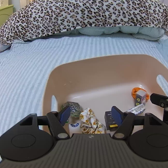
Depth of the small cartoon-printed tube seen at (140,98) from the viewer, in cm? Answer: around 22.5 cm
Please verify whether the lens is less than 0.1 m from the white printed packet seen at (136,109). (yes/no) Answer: no
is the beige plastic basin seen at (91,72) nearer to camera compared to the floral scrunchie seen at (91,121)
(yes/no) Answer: no
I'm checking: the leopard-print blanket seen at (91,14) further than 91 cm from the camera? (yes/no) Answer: no
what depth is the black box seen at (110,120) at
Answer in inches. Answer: around 8.0 in
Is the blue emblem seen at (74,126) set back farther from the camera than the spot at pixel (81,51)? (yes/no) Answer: no
